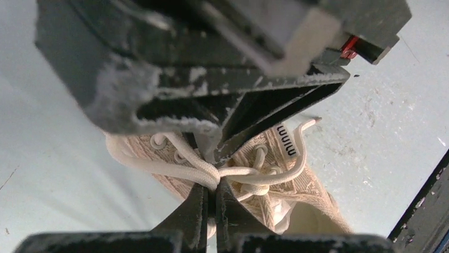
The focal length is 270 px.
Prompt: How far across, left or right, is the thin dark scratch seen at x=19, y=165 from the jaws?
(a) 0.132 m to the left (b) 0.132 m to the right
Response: a

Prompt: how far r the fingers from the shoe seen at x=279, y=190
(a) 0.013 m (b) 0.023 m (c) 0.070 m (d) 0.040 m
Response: d

